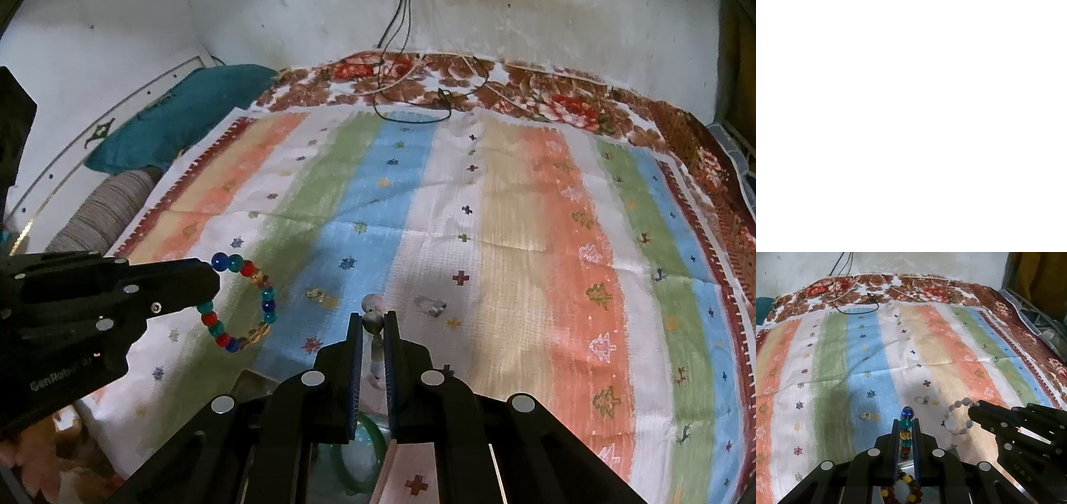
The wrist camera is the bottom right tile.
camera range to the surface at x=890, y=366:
0.40 m.
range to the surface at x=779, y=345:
0.40 m.
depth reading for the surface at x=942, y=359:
0.45 m.
